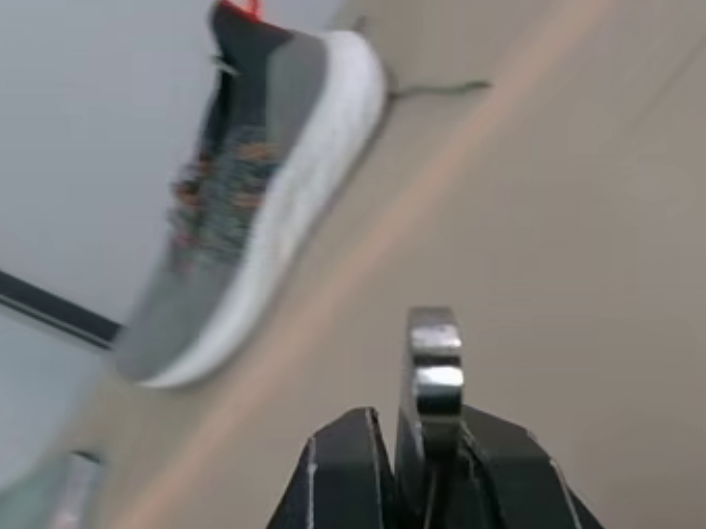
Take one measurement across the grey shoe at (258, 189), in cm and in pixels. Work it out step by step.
Real size ≈ 22.4 cm
Opposite edges: (203, 376), (305, 34)
Size in pixels = sqrt((305 - 203)^2 + (376 - 34)^2) = 357 px
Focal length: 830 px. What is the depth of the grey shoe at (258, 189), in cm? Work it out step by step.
Distance from the camera = focal length * real size / size in pixels = 830 * 22.4 / 357 = 52.1 cm
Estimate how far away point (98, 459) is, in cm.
67.4
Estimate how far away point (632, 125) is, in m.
0.33
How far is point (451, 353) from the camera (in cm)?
6.9
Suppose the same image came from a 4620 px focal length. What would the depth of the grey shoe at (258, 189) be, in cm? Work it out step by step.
Distance from the camera = focal length * real size / size in pixels = 4620 * 22.4 / 357 = 289.9 cm
